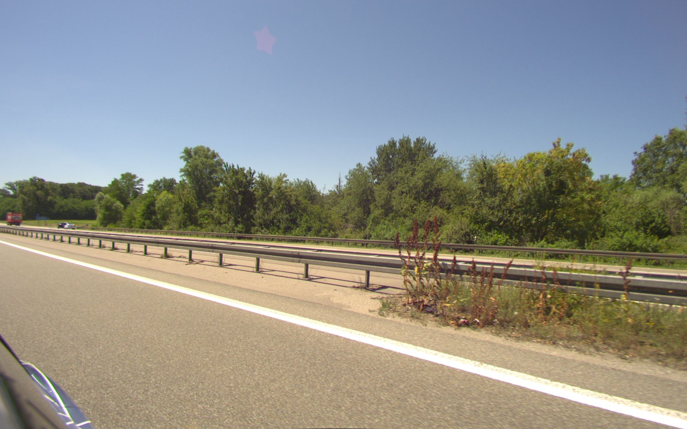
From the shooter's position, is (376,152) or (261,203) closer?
(261,203)

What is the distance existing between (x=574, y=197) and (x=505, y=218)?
181 inches

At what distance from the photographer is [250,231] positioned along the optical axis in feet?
157

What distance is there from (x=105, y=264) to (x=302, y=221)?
29.5 meters

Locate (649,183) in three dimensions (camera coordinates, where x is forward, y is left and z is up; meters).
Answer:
(49.62, -43.24, 4.05)

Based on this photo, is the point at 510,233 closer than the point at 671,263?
No

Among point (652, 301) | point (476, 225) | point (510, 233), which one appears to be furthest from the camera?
point (476, 225)

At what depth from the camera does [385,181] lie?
59.2 m

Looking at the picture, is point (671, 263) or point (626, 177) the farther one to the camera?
point (626, 177)

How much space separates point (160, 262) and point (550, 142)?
27866mm

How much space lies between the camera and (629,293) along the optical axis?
15.5 feet

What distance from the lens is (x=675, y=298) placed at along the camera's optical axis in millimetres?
4405

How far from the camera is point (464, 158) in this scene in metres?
50.5

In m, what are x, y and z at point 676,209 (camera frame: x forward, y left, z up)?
(36.77, -34.89, 0.39)

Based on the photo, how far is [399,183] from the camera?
56.5 metres

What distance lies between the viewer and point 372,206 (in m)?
59.4

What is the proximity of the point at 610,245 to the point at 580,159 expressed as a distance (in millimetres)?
6376

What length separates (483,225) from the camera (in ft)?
94.5

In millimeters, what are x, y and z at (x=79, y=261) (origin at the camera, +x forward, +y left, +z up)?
(13036, 9447, -1714)

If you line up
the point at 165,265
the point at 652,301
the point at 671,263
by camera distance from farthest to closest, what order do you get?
the point at 671,263
the point at 165,265
the point at 652,301

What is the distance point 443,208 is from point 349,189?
25.4 meters

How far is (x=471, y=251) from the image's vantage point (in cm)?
2754

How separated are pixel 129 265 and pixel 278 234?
3122 centimetres
